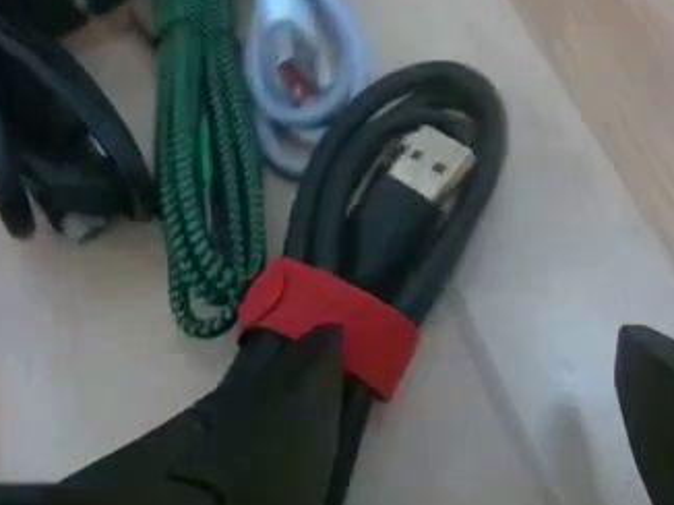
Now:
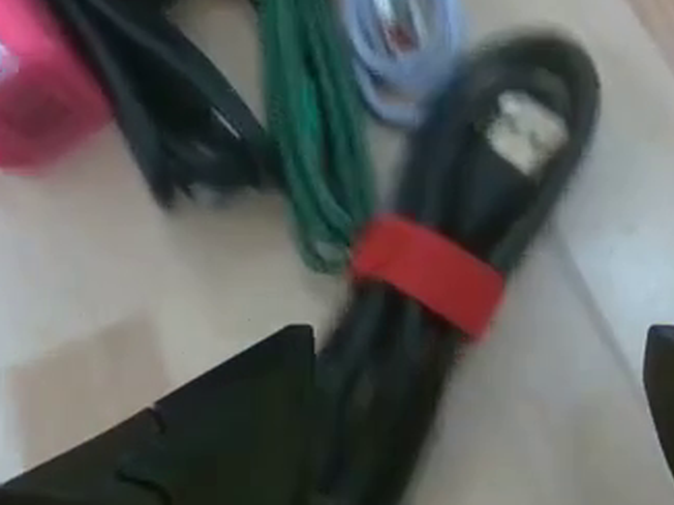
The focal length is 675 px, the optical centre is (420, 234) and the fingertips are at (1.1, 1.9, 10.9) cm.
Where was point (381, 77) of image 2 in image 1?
[284, 128]
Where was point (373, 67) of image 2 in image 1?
[275, 117]
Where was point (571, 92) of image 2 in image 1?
[479, 121]
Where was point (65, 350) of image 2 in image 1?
out of view
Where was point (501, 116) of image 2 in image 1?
[405, 152]
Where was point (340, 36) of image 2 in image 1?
[243, 86]
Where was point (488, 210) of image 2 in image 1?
[388, 253]
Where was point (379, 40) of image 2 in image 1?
[282, 88]
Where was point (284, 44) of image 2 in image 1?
[180, 81]
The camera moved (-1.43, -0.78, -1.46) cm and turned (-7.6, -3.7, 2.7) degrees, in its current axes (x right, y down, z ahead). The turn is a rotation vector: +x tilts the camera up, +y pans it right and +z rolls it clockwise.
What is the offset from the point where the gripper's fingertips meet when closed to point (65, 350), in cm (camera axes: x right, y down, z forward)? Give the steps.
Match in image 1: out of view, so can't triangulate
Depth ≈ 16.1 cm
Right of the camera = (x − centre x) × depth / focal length = (65 − 420) × 16.1 / 675 = -8.5 cm
Down from the camera = (y − centre y) × depth / focal length = (350 − 234) × 16.1 / 675 = 2.8 cm
From the fingertips = (right, down, depth) − fingertips = (-8.5, 2.8, 16.1) − (1.1, 1.9, 10.9) = (-9.6, 0.9, 5.2) cm
Between the fingers? no
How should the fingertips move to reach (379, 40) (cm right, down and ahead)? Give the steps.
Match in image 1: (282, 88)
Lens distortion: small
With the camera's turn undone = (282, 88) rotated by (7.6, 3.7, -2.7) degrees = (314, -1)
Disparity in x = 314 − 379 = -65 px
Pixels from centre = 314 − 420 = -106 px
Depth = (focal length × move right − pixels from centre × move ahead) / disparity = (675 × (-1.43) − (-106) × (-1.46)) / (-65) = (-965.25 − 154.76) / (-65) = -1120.01 / (-65) = 17.2 cm
Right of the camera = (x − centre x) × depth / focal length = (379 − 420) × 17.2 / 675 = -1.0 cm
Down from the camera = (y − centre y) × depth / focal length = (40 − 234) × 17.2 / 675 = -4.9 cm
From the fingertips = (right, down, depth) − fingertips = (-1.0, -4.9, 17.2) − (1.1, 1.9, 10.9) = (-2.1, -6.8, 6.3) cm
Between the fingers? no
